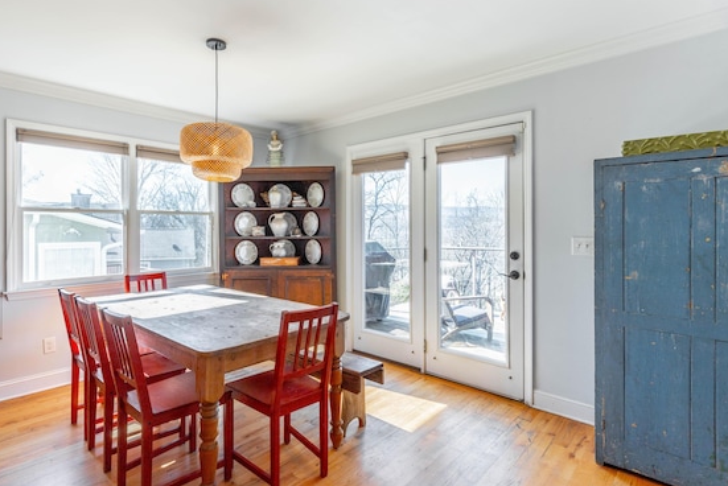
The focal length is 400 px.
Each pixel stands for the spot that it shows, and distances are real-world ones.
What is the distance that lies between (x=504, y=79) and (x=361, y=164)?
4.78ft

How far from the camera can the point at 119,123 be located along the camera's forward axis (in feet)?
11.4

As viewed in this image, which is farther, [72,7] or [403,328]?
[403,328]

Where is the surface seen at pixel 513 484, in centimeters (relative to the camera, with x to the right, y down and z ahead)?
(74, 120, 206)

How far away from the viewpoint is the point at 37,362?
304 cm

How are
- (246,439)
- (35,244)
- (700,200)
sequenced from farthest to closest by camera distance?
(35,244) → (246,439) → (700,200)

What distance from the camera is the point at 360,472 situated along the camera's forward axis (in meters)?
2.10

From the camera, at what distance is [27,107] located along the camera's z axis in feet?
9.73

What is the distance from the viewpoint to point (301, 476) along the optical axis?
6.74ft

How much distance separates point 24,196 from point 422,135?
324cm

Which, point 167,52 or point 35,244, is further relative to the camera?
point 35,244

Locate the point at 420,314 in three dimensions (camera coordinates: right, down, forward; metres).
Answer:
(0.49, 0.63, 3.58)

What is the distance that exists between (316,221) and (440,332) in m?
1.69

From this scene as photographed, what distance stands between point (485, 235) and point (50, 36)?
10.4 feet

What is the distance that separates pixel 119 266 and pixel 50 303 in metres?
0.58

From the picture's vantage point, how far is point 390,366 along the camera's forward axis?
3.72 m

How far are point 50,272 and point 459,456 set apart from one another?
3.32m

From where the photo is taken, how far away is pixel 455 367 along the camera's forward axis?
11.0 feet

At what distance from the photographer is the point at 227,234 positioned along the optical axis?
4252mm

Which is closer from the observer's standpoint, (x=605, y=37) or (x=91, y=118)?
(x=605, y=37)

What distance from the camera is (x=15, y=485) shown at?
1.90 metres

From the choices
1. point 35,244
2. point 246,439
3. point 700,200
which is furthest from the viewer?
point 35,244

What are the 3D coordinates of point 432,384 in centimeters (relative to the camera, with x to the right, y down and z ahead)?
(55, 115, 330)
